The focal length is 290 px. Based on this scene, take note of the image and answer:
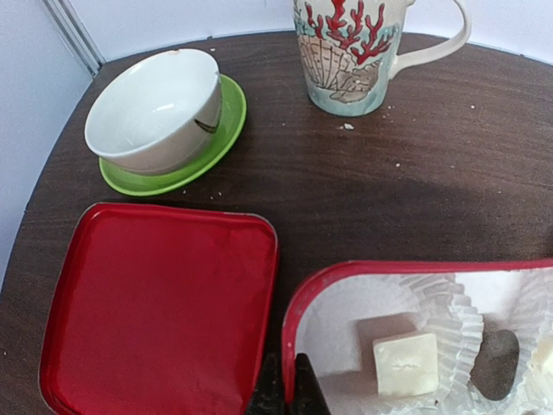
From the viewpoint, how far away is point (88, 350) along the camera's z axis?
6.97 inches

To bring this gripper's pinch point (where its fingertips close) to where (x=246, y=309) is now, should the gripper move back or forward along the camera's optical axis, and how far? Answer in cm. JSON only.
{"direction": "forward", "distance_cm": 8.8}

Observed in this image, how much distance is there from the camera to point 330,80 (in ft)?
0.685

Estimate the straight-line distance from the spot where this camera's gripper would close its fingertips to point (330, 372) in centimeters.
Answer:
2.2

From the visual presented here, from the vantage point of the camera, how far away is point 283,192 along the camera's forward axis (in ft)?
0.714

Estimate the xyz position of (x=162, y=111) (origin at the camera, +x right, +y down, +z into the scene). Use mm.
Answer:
(-112, -97, 242)

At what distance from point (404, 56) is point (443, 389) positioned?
0.226 m

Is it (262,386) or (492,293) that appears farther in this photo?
(492,293)

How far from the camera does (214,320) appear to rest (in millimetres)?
180

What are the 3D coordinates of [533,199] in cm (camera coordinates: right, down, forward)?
(21.6, -1.5, 18.7)

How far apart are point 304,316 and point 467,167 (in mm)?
199

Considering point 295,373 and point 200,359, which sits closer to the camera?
point 295,373

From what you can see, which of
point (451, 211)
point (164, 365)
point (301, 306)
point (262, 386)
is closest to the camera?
point (262, 386)

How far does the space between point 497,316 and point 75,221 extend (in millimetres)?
331

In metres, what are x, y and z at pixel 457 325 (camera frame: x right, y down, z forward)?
(0.073, 0.046, 0.101)

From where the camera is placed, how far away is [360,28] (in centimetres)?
15.7

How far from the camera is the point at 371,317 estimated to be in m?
0.109

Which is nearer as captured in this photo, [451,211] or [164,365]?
[164,365]

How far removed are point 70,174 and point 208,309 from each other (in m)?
0.231

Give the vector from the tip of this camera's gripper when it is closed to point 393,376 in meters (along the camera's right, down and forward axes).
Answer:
(0.043, 0.011, 0.006)

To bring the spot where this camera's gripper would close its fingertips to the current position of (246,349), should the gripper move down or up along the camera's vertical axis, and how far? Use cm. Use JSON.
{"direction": "down", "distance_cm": 3.1}

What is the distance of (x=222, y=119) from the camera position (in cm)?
23.3

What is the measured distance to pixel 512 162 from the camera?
205mm

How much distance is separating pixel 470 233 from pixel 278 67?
0.248 m

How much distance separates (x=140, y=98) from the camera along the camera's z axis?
227mm

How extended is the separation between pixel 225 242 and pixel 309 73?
151 mm

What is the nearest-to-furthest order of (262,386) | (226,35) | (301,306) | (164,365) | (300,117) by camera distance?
1. (262,386)
2. (301,306)
3. (164,365)
4. (300,117)
5. (226,35)
